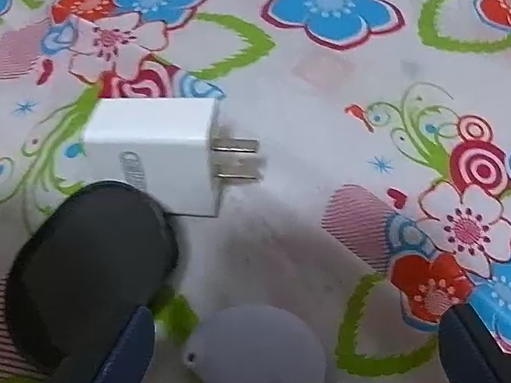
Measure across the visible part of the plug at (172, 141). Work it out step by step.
Physical size ≈ 4.3 cm
Opposite edges: (172, 98), (172, 214)
Apparent size = 214 - 98 = 116 px
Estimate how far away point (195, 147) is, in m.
0.144
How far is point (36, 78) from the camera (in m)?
0.226
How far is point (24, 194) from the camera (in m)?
0.181
